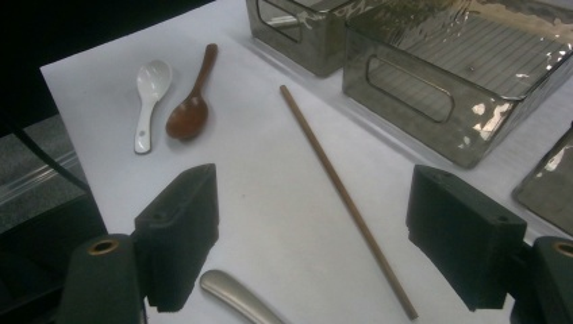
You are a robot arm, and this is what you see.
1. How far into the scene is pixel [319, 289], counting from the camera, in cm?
Approximately 19.8 centimetres.
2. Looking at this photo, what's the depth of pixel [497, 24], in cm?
Approximately 37.3 centimetres.
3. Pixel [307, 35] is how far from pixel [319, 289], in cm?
roughly 24.9 centimetres
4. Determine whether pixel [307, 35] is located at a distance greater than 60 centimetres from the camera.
no
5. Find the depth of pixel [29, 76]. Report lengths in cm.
Approximately 100.5 centimetres.
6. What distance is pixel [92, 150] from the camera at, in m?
0.299 metres or so.
